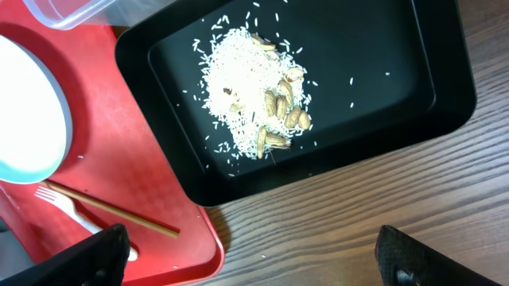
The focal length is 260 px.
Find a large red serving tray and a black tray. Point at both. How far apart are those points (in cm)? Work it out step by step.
Large red serving tray: at (122, 174), depth ≈ 32.4 cm
Black tray: at (367, 38), depth ≈ 23.2 cm
Gap across the image ≈ 29.9 cm
Depth gap = 32.4 − 23.2 = 9.2 cm
Distance = √(gap across the image² + depth gap²) = √(29.9² + 9.2²) = 31.3 cm
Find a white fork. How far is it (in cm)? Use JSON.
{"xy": [59, 199], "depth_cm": 34.8}
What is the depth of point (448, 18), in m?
0.193
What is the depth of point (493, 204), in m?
0.263
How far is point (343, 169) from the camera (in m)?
0.278
